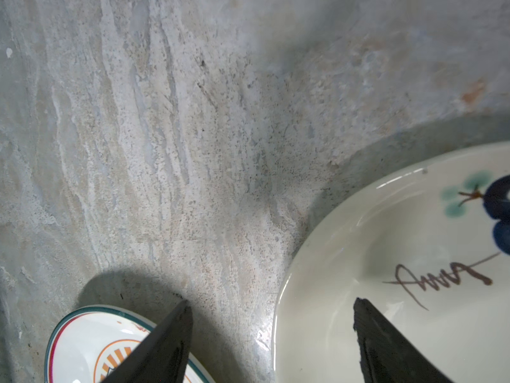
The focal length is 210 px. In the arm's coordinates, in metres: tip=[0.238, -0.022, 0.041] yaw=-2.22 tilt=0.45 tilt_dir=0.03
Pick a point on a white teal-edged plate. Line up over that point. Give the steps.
White teal-edged plate: pixel (447, 241)
Going straight down, the gripper lands at: (289, 268)
Offset right in the picture ≈ 0.078 m
Offset up in the picture ≈ 0.026 m
Picture right, in the arm's axes = (cos(yaw), sin(yaw)) = (cos(-2.22), sin(-2.22)) = (-0.605, -0.797)
Picture up, in the arm's axes = (-sin(yaw), cos(yaw)) = (0.797, -0.605)
Move = offset right × picture right + offset up × picture up = 0.078 × (-0.605, -0.797) + 0.026 × (0.797, -0.605) = (-0.026, -0.078) m
New position = tip + move = (0.238, -0.022) + (-0.026, -0.078) = (0.212, -0.100) m
Distance to move = √((-0.026)² + (-0.078)²) = 0.082 m
Lined up already (within 0.02 m)? 0.082 ≥ 0.02, so no
